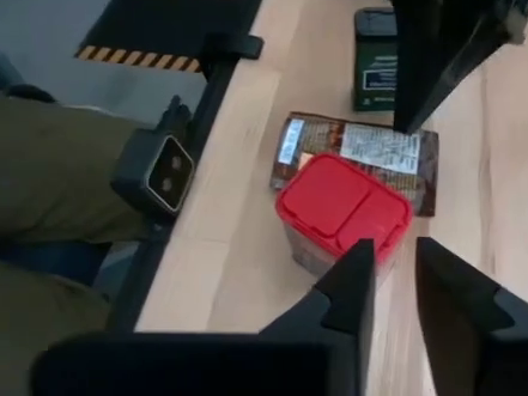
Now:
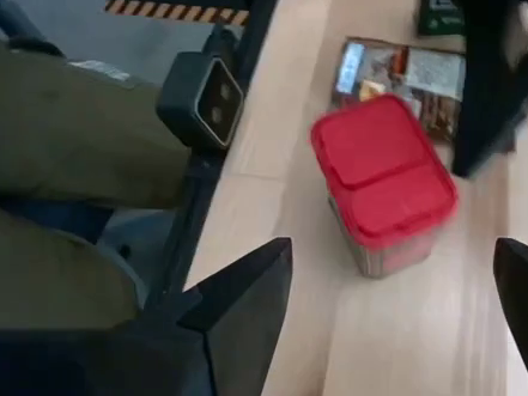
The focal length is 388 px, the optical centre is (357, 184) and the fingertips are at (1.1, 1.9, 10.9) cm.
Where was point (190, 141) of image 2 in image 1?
[142, 207]
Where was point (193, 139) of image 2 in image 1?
[144, 206]
